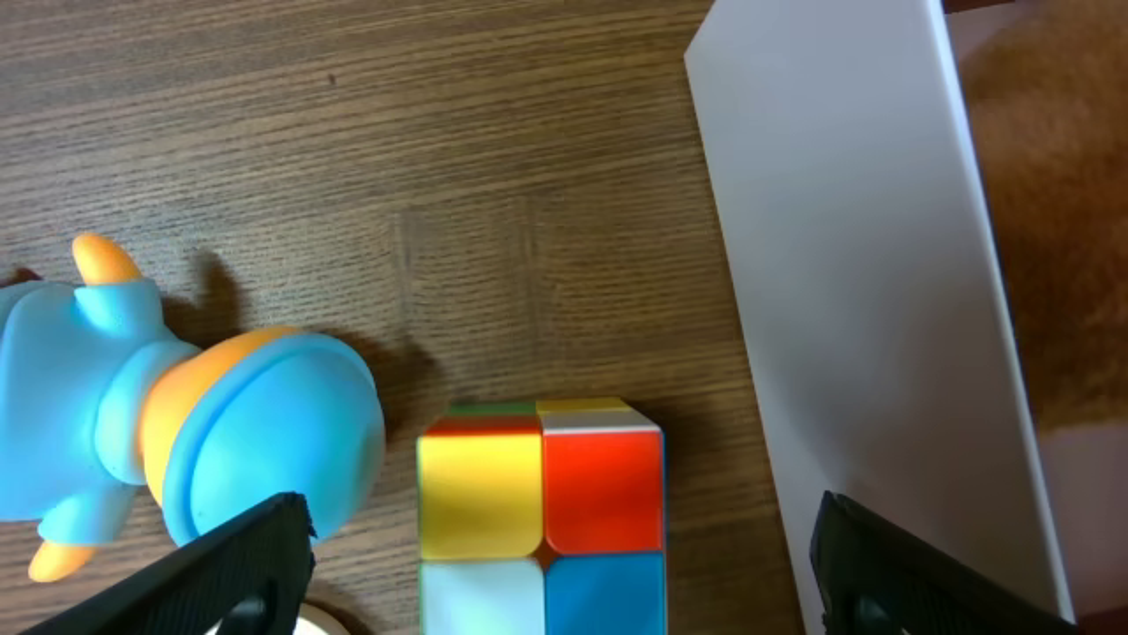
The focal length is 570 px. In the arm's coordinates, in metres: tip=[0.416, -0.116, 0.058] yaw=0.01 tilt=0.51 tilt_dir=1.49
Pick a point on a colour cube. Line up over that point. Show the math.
Colour cube: pixel (541, 470)
Going straight down, the gripper lands at: (556, 491)
Gap right in the picture ≈ -0.003 m
Gap up in the picture ≈ 0.004 m
Picture right, in the arm's axes = (cos(yaw), sin(yaw)) = (cos(0.01), sin(0.01)) = (1.000, 0.010)
Picture up, in the arm's axes = (-sin(yaw), cos(yaw)) = (-0.010, 1.000)
Move = gap right × picture right + gap up × picture up = -0.003 × (1.000, 0.010) + 0.004 × (-0.010, 1.000) = (-0.003, 0.004) m
Goal = tip + move = (0.416, -0.116) + (-0.003, 0.004) = (0.413, -0.112) m
Distance to move = √((-0.003)² + 0.004²) = 0.005 m
Lined up to begin with (within 0.02 m)? 0.005 < 0.02, so yes
